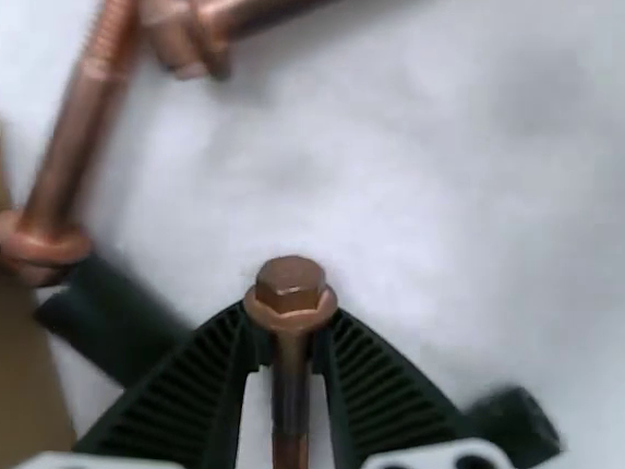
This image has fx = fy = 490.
The point at (x=353, y=202) is at a depth of 11 centimeters.
From the viewpoint of this photo, the point at (x=167, y=284) is 12 centimeters away.
Straight-line distance, the point at (x=357, y=50) to the point at (x=385, y=230): 4 centimeters.
The distance from the camera to the point at (x=117, y=308) is 11 centimeters.
Seen from the camera, the point at (x=385, y=424) lies at a depth of 9 centimeters.
